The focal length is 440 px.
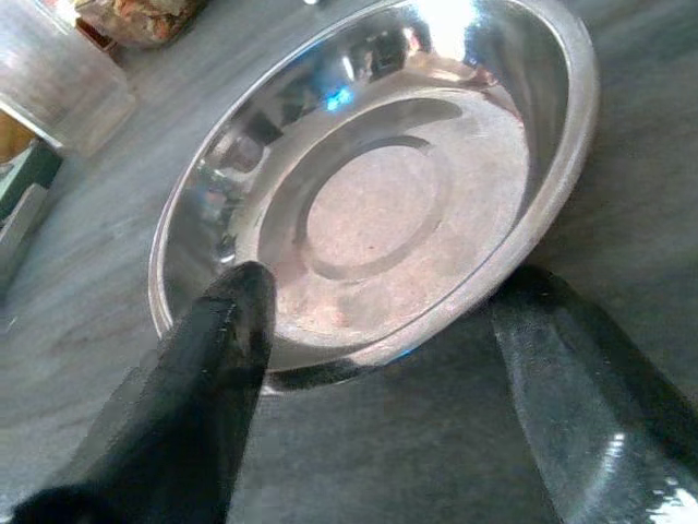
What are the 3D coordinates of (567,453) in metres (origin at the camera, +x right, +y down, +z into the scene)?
(0.034, 0.031, 0.068)

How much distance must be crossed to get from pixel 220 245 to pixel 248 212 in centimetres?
1.8

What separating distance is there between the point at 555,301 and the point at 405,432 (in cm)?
4.4

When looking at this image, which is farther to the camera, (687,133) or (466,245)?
(466,245)

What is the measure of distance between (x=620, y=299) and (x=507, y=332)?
2.1cm

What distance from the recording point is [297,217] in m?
0.171

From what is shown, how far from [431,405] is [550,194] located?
5.0 cm

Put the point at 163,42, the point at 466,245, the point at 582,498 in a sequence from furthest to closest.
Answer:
the point at 163,42 → the point at 466,245 → the point at 582,498

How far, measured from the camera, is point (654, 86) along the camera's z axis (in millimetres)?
105

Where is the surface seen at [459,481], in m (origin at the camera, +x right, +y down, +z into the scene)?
(0.022, 0.043, 0.084)

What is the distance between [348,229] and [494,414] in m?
0.084

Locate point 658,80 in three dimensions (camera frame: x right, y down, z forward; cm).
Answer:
(7.5, -4.3, 10.5)

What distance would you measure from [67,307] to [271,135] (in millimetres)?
146

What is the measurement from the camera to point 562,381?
2.71 inches

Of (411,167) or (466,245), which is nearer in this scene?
(466,245)

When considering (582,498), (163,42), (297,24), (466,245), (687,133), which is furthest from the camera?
(163,42)

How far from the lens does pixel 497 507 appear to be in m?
0.077

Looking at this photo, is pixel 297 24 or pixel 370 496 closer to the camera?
pixel 370 496

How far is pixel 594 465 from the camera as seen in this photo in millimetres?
61

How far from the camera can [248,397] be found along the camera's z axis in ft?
0.263

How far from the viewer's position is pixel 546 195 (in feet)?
0.261

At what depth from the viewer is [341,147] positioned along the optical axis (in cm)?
17.7

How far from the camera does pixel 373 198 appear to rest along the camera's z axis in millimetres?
154
